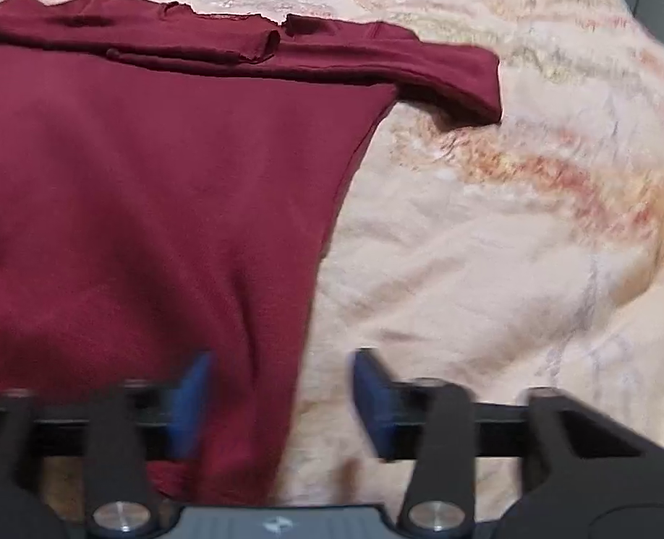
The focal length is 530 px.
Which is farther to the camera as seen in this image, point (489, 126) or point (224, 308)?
point (489, 126)

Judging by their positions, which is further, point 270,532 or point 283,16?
point 283,16

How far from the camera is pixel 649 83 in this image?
576mm

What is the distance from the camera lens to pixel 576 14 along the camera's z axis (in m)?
0.89

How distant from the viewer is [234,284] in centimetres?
21.8

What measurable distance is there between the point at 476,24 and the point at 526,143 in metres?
0.43

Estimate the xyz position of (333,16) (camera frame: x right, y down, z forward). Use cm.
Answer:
(0.7, -32.9, 64.5)

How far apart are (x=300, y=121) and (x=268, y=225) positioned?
0.11m

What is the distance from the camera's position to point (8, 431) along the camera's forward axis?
2.83 inches

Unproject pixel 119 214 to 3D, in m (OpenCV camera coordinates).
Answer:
(-0.100, -0.025, 0.238)

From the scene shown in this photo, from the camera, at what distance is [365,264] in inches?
9.91

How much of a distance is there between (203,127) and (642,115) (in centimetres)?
43.2

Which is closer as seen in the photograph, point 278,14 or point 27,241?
point 27,241

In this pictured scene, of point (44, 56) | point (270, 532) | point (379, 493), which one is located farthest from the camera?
point (44, 56)

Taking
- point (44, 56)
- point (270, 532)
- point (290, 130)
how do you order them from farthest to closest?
point (44, 56) > point (290, 130) > point (270, 532)

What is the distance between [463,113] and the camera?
40.0 cm

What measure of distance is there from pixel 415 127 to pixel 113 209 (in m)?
0.22

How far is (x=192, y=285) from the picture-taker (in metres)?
0.21

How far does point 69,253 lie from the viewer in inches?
8.75

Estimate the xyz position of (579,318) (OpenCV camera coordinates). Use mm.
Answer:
(118, 24, 235)

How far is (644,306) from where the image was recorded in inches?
9.99

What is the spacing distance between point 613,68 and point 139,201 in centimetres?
63.1

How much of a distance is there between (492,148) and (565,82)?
266 millimetres
